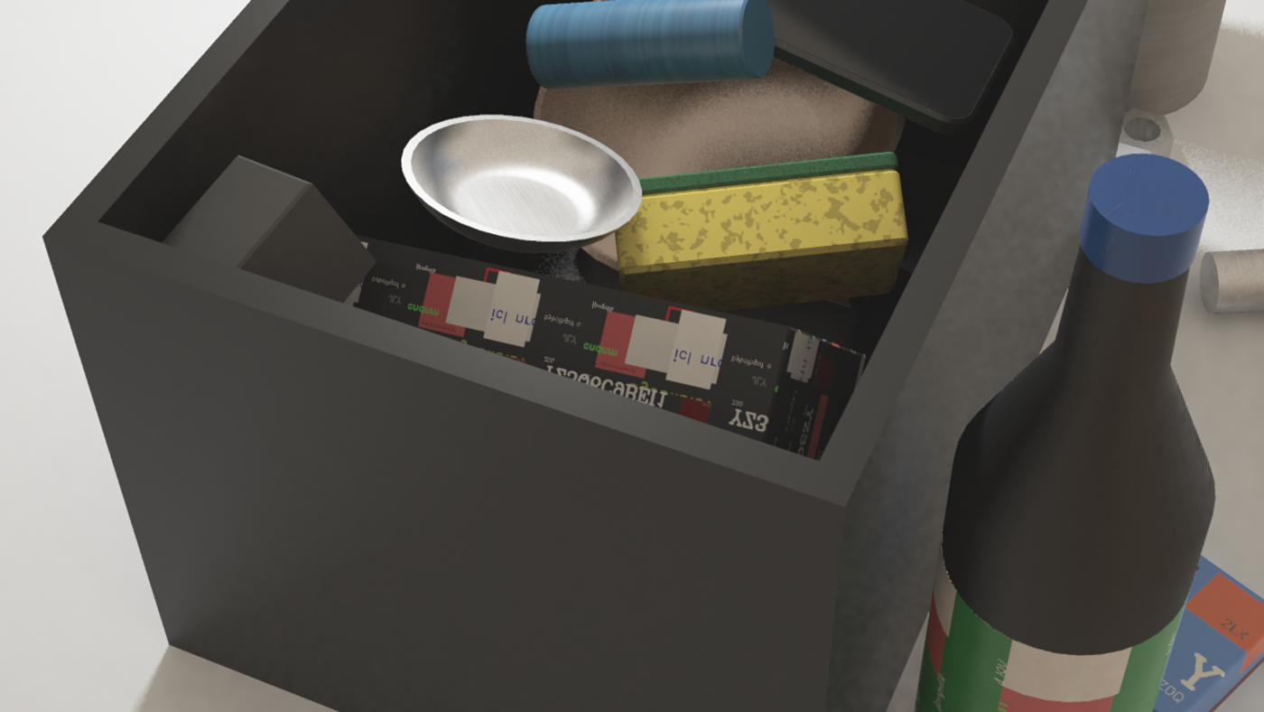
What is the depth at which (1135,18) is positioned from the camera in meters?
0.862

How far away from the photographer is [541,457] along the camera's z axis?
2.038ft

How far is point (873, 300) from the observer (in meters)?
0.925

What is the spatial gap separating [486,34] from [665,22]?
0.129 meters

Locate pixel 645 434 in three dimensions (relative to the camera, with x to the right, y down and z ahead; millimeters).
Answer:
(4, 22, 595)

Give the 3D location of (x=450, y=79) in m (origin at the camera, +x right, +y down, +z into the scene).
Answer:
(-0.074, -0.113, 0.869)

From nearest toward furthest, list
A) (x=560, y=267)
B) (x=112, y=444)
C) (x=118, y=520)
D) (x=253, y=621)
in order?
(x=112, y=444)
(x=253, y=621)
(x=118, y=520)
(x=560, y=267)

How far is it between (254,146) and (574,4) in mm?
146

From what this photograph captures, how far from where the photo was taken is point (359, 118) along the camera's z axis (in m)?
0.802

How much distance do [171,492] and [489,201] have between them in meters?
0.148

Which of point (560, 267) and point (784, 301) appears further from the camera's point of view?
point (560, 267)

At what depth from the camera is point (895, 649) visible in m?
0.761

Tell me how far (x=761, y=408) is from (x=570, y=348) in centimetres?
6.8

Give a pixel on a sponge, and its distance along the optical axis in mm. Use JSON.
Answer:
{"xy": [766, 234], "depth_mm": 747}

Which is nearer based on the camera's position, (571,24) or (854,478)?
(854,478)

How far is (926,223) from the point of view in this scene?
0.956m

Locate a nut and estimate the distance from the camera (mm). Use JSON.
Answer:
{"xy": [1147, 132], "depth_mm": 990}

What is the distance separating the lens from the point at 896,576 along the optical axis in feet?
2.323

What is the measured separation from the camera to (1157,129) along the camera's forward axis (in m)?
0.983
